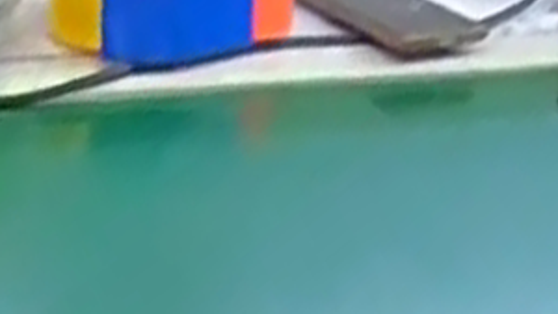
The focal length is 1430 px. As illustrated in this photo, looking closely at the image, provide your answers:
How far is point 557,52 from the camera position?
3.439 feet

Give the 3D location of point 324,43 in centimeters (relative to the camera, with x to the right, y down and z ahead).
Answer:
(3.1, -7.8, 99.0)

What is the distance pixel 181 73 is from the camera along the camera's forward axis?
0.901m

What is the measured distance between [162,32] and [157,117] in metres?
0.067

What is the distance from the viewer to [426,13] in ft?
3.439

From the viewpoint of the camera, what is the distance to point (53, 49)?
900 millimetres

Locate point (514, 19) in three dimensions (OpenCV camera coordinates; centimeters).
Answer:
(16.4, -9.7, 103.0)

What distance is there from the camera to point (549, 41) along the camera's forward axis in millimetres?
1043

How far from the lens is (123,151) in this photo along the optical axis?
92.4cm

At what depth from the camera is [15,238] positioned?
2.911ft

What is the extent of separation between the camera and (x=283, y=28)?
931mm

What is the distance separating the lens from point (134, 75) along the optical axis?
0.878 metres

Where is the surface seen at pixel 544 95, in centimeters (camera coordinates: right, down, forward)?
(17.9, -4.2, 99.8)
